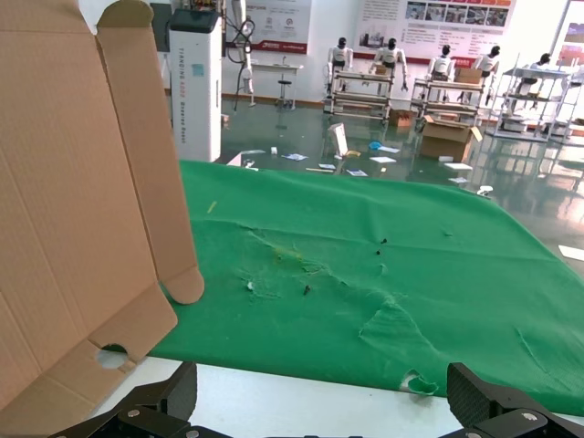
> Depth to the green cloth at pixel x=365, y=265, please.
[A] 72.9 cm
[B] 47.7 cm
[B] 47.7 cm
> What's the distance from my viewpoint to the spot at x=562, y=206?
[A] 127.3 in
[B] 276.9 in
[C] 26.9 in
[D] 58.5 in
[A] 127.3 in
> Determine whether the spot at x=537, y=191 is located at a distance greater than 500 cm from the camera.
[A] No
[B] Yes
[A] No
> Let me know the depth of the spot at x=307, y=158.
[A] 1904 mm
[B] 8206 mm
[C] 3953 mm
[C] 3953 mm
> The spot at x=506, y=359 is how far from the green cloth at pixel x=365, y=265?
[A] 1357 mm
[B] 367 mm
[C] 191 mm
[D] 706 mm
[C] 191 mm
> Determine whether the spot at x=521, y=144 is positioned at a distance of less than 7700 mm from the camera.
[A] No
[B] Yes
[B] Yes
